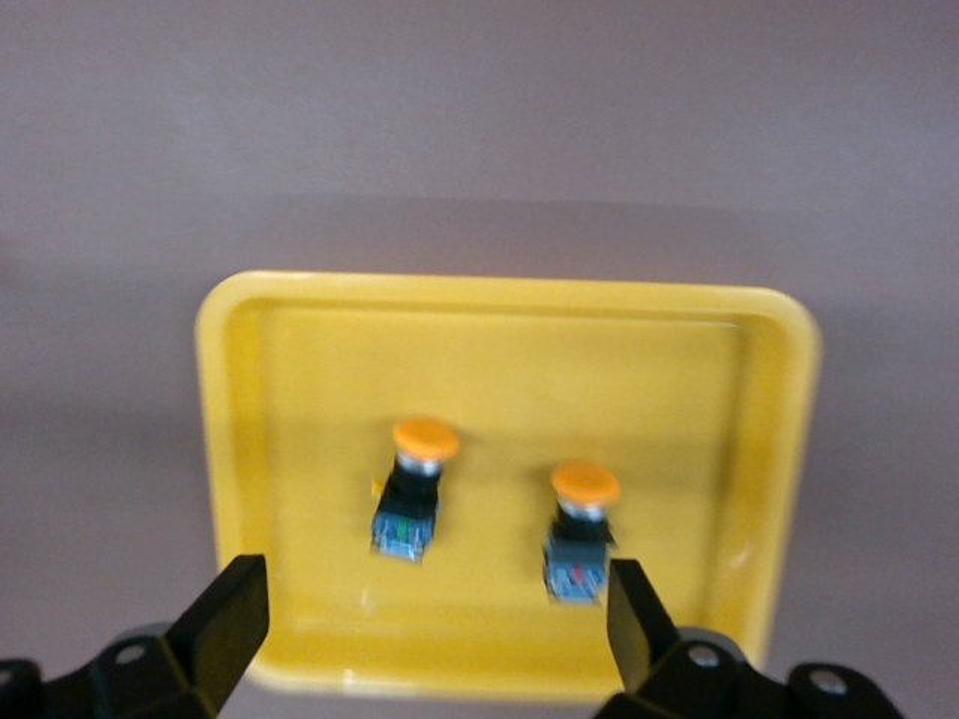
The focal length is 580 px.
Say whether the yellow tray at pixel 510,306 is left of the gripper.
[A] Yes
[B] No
[B]

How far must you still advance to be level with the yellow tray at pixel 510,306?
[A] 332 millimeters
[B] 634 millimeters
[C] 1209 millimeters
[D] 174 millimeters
[D]

